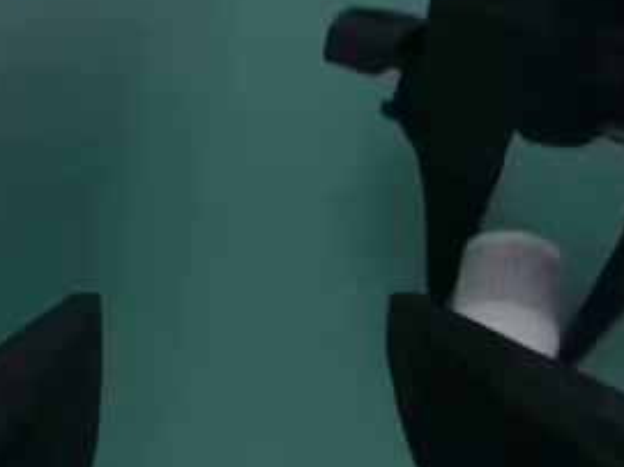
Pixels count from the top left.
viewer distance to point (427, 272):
298 millimetres
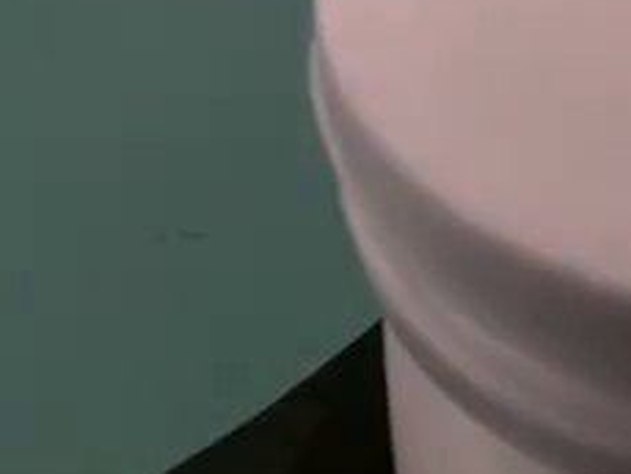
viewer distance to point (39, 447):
148 millimetres
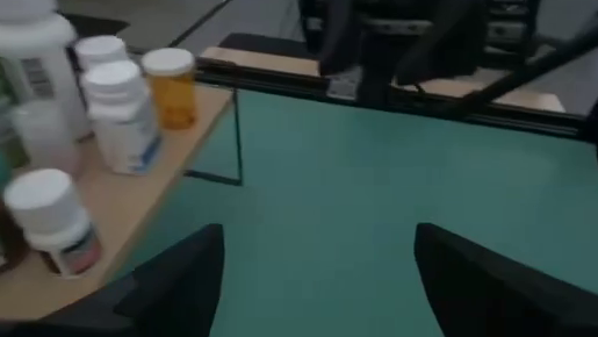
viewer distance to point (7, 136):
294 millimetres
